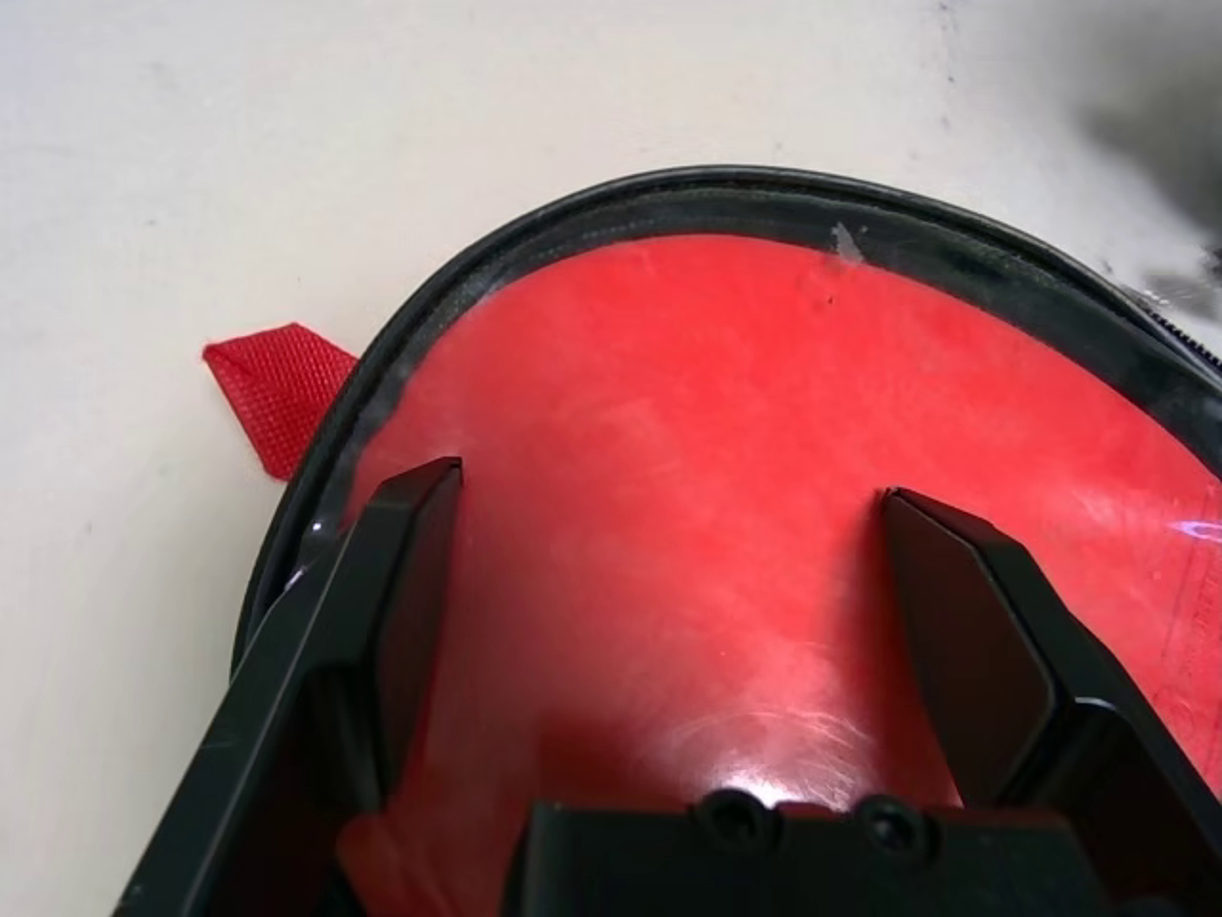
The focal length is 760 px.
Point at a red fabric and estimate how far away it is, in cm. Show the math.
Pixel: (281, 377)
Edge pixels: (241, 424), (297, 325)
Size in the image = sqrt((297 - 241)**2 + (424 - 325)**2) = 114 px
True size ~ 2.4 cm
Depth = focal length * true size / size in the image = 760 * 2.4 / 114 = 16.0 cm
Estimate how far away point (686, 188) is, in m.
0.149
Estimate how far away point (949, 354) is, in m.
0.143
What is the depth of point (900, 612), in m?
0.120
